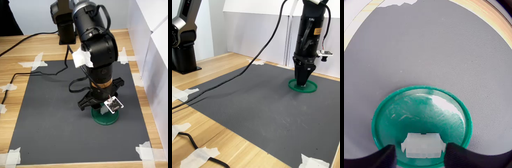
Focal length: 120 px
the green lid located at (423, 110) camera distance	8.4 cm.
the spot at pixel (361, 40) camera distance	8.9 cm.
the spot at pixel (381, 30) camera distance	9.0 cm.
